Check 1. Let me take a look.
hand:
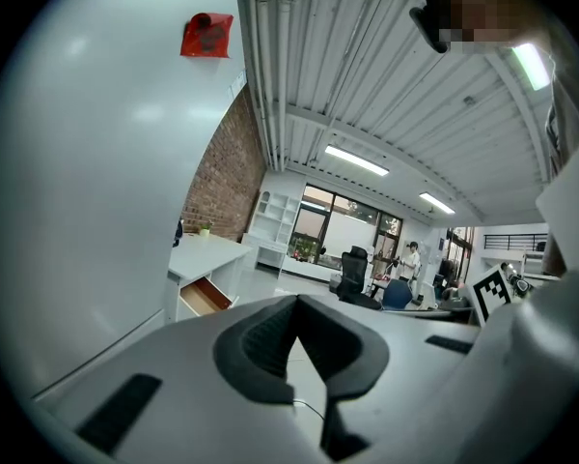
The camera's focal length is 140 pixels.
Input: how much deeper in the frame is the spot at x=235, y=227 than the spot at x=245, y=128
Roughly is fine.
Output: 1.0 meters
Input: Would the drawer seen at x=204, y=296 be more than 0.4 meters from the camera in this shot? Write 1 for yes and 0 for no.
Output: 1
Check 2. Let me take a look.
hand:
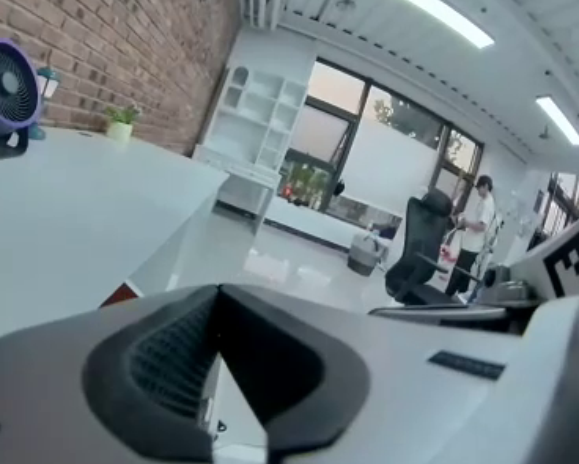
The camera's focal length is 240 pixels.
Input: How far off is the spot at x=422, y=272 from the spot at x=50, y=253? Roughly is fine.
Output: 1.7 meters
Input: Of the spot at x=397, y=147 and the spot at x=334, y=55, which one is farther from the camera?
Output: The spot at x=397, y=147
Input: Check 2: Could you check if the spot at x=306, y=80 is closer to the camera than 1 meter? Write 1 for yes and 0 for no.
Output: 0
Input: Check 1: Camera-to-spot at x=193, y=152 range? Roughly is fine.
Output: 0.3 meters
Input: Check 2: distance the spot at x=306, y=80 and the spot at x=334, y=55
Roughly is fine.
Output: 0.6 meters
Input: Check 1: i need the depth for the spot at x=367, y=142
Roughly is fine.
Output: 1.8 meters
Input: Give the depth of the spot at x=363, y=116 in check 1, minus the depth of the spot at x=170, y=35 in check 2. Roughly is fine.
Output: 0.6 meters
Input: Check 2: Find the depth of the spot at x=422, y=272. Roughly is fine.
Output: 1.5 meters
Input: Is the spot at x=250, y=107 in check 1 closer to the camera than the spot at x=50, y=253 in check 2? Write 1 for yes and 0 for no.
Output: 0
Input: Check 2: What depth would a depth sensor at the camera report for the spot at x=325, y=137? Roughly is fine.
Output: 3.3 meters
